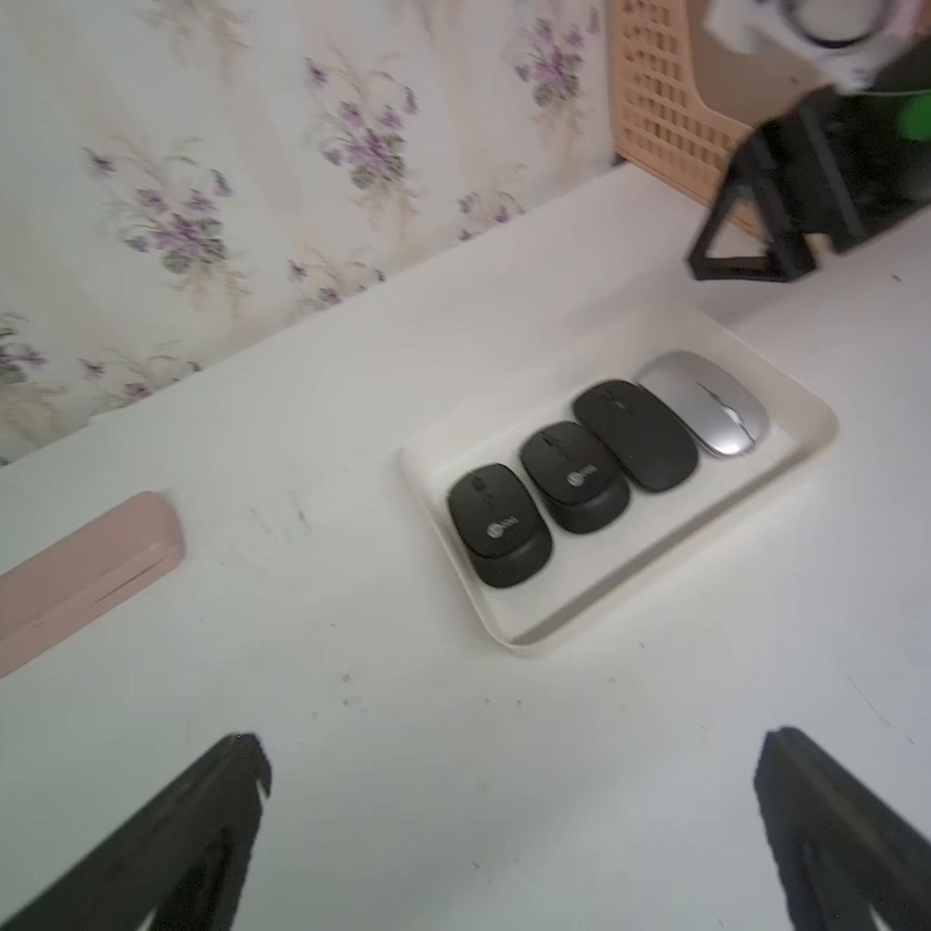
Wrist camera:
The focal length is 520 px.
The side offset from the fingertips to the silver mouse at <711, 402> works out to 15.7 centimetres right.
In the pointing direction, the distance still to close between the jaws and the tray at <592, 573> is 22.2 centimetres.
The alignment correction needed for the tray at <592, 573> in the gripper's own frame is 5.3 centimetres right and 13.8 centimetres down.
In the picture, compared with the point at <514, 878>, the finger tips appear higher.
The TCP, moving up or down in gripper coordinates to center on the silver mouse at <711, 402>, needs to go 6.1 centimetres down.
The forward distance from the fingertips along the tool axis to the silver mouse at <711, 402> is 32.7 centimetres.
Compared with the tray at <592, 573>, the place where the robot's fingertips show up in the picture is lower.
